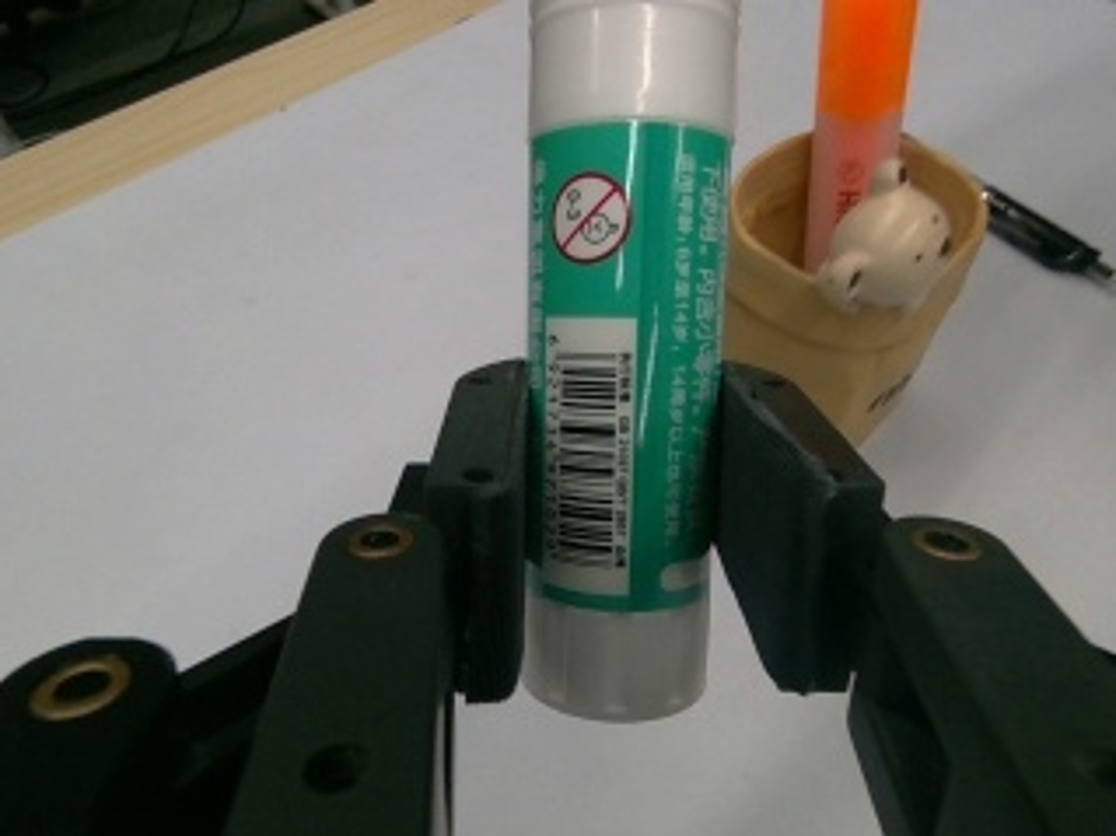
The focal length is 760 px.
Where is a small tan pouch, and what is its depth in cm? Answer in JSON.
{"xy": [862, 344], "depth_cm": 20.0}
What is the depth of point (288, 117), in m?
0.376
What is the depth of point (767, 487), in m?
0.080
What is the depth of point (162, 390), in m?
0.277
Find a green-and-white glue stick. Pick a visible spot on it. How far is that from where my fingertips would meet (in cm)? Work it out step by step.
Where the fingertips would meet: at (631, 470), depth ~ 11.4 cm
Green-and-white glue stick: at (627, 330), depth ~ 8.4 cm
Ahead = object depth - fingertip depth = 8.4 - 11.4 = -3.0 cm
Right of the fingertips ~ -0.3 cm
Down from the fingertips ~ -1.7 cm
Total distance = sqrt(ahead**2 + right**2 + down**2) = sqrt((-3.0)**2 + (-0.3)**2 + (-1.7)**2) = 3.5 cm
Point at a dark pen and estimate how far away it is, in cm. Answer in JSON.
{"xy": [1051, 239], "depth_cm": 29.9}
